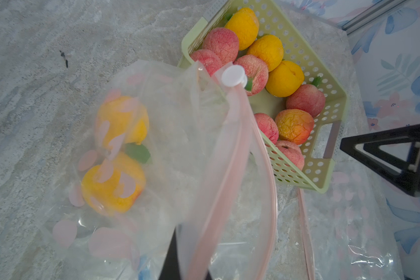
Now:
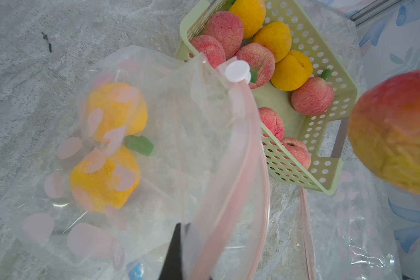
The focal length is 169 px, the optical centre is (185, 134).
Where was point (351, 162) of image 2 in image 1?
[347, 163]
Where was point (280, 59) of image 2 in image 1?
[273, 68]
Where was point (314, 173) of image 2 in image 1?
[308, 173]
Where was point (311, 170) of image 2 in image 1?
[305, 170]
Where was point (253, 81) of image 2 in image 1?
[248, 89]
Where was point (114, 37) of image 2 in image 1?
[122, 52]
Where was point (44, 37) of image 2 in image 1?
[62, 54]
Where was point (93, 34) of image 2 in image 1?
[103, 50]
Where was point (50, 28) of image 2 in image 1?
[67, 47]
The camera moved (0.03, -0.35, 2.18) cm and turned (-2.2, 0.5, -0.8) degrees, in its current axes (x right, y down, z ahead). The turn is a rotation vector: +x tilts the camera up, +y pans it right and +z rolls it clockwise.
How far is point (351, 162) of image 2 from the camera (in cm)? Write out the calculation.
Match in image 1: (347, 163)
Lens distortion: small
Corrected for the turn = (347, 163) rotated by (2.2, -0.5, 0.8) degrees = (343, 158)
Disparity in x = 343 - 351 = -8 px, too small to triangulate
Depth by eye ~ 40.9 cm
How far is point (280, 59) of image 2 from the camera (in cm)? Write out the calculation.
Match in image 1: (273, 68)
Lens distortion: small, but non-square pixels can throw off triangulation
Depth by eye ~ 29.0 cm
